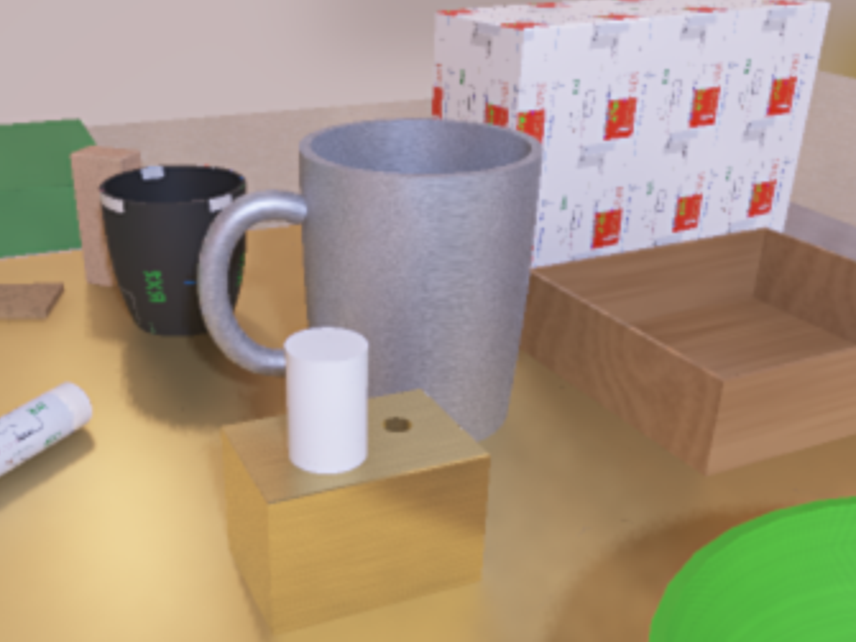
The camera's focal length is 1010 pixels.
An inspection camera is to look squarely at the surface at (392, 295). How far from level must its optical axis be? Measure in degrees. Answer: about 2°
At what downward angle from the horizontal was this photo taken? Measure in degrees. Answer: about 23°
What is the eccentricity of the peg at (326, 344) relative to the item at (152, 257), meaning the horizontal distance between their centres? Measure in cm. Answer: about 19.8 cm
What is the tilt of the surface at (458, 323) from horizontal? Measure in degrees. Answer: about 87°
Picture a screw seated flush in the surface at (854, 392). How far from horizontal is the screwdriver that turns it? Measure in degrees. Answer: about 0°
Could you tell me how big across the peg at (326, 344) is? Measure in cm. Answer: about 2.0 cm
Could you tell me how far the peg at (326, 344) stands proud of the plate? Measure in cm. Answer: about 3.1 cm
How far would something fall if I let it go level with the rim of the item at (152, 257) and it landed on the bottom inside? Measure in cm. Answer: about 5.7 cm
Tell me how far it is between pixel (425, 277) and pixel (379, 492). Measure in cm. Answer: about 8.4 cm
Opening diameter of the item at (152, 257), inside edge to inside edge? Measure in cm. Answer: about 5.7 cm
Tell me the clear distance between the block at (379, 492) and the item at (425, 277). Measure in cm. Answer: about 2.9 cm
